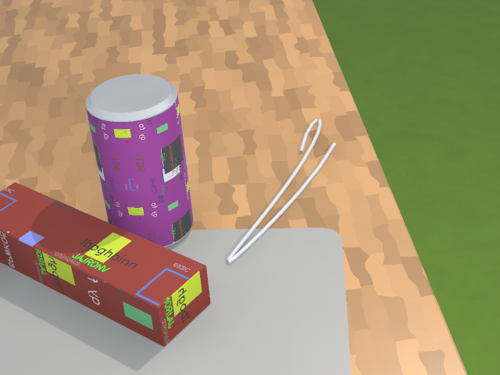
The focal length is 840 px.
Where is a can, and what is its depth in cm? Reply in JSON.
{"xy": [141, 156], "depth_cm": 59.3}
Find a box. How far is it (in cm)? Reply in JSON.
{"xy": [101, 265], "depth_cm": 57.7}
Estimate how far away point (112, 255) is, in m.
0.59
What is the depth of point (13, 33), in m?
1.01
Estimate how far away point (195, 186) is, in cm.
71.5
